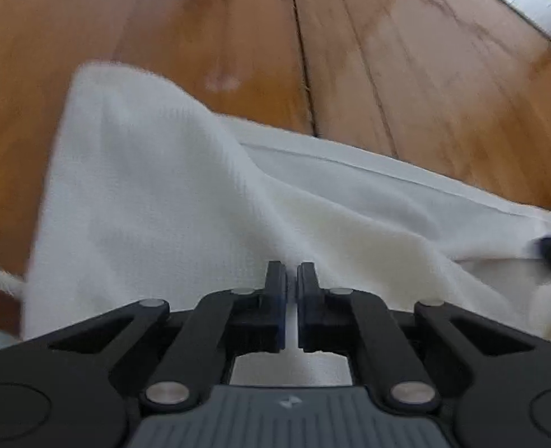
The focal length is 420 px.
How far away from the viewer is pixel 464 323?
0.09m

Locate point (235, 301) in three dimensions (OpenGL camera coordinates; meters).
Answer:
(-0.010, -0.019, -0.104)

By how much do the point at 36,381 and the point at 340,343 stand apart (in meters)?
0.07

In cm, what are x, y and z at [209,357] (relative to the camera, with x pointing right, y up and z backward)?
(-1.3, -2.6, -7.7)

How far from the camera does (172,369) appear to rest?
0.236 ft

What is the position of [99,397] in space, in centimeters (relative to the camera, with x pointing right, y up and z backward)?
(-3.0, -2.9, -6.2)

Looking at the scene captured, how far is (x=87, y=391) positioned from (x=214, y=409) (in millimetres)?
23

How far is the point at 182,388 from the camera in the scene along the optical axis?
0.07m

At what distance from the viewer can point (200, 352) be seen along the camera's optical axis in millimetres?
79

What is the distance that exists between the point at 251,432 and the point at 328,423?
0.038 ft

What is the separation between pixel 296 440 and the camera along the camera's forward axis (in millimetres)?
55

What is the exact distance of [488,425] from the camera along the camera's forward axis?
5.4cm

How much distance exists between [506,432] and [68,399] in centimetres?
7.1

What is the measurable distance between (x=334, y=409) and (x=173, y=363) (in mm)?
31

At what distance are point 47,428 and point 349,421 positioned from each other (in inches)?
1.87

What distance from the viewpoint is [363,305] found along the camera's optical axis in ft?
0.33

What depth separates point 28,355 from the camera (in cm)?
6.9

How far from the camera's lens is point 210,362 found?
0.248 ft
